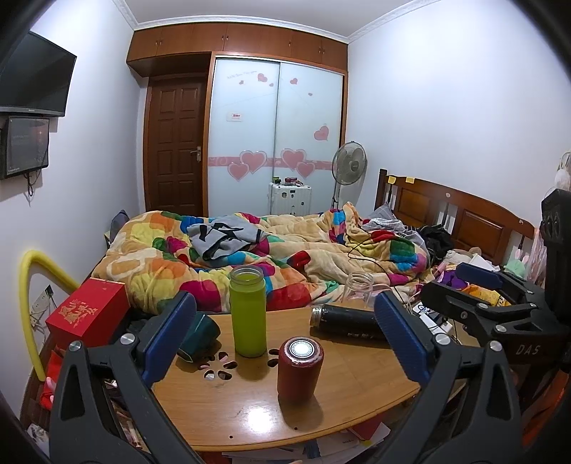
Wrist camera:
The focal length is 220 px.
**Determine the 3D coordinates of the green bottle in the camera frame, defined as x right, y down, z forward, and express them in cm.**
-6.1, 7.5, 33.3

